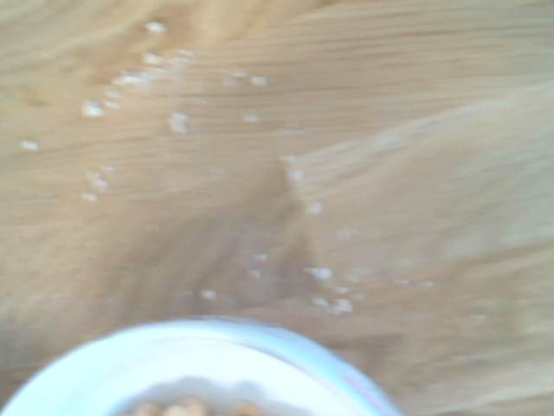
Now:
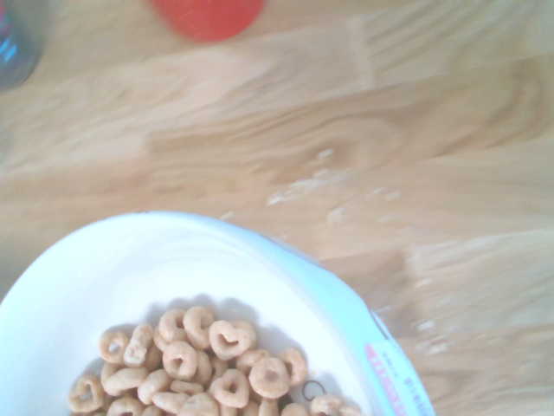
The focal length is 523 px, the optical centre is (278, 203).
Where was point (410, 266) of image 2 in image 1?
[293, 187]
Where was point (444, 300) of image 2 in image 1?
[345, 232]
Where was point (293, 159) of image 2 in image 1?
[113, 43]
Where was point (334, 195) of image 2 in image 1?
[177, 91]
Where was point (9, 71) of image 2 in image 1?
out of view
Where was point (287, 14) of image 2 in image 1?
out of view
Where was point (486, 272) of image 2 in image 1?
[405, 183]
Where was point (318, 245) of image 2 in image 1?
[160, 170]
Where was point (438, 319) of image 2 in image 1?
[338, 262]
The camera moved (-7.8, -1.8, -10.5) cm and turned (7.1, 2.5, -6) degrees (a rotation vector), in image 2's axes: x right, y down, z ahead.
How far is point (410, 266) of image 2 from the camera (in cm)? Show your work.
Same point in image 1: (293, 187)
Lens distortion: small
With the camera's turn undone = (293, 187) rotated by (-7.1, -2.5, 6) degrees = (268, 252)
Disparity in x = 268 - 410 = -142 px
Pixels from centre = 268 - 278 = -10 px
Depth = (focal length × move right - pixels from centre × move ahead) / disparity = (523 × (-7.8) - (-10) × (-10.5)) / (-142) = (-4079.4 - 105) / (-142) = -4184.4 / (-142) = 29.5 cm
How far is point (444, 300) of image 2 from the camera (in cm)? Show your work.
Same point in image 1: (345, 232)
Lens distortion: small
With the camera's turn undone = (345, 232) rotated by (-7.1, -2.5, 6) degrees = (316, 303)
Disparity in x = 316 - 444 = -128 px
Pixels from centre = 316 - 278 = 38 px
Depth = (focal length × move right - pixels from centre × move ahead) / disparity = (523 × (-7.8) - 38 × (-10.5)) / (-128) = (-4079.4 - (-399)) / (-128) = -3680.4 / (-128) = 28.8 cm
